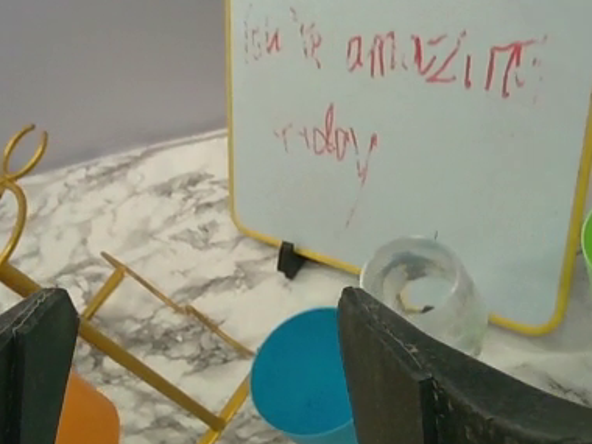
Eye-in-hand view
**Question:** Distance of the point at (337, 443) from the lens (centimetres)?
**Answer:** roughly 34.9 cm

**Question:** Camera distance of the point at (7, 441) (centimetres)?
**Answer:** roughly 9.8 cm

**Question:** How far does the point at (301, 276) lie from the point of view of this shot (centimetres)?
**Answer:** roughly 62.8 cm

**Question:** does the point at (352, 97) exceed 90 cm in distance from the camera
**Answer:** no

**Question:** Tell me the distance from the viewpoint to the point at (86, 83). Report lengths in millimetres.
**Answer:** roughly 809 mm

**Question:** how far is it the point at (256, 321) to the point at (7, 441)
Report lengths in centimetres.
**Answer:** roughly 52.0 cm

